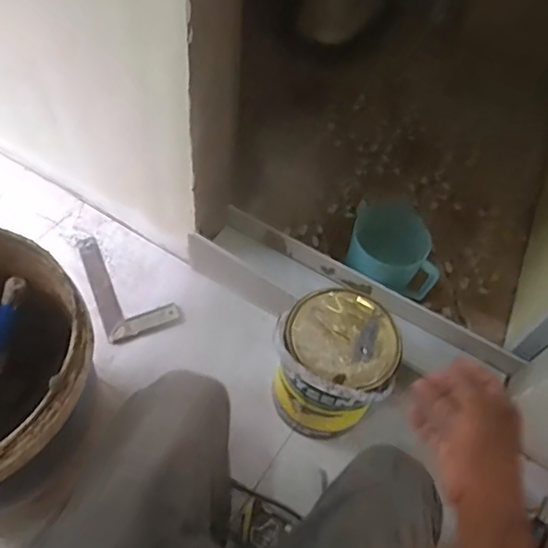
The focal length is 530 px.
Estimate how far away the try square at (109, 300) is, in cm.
98.2
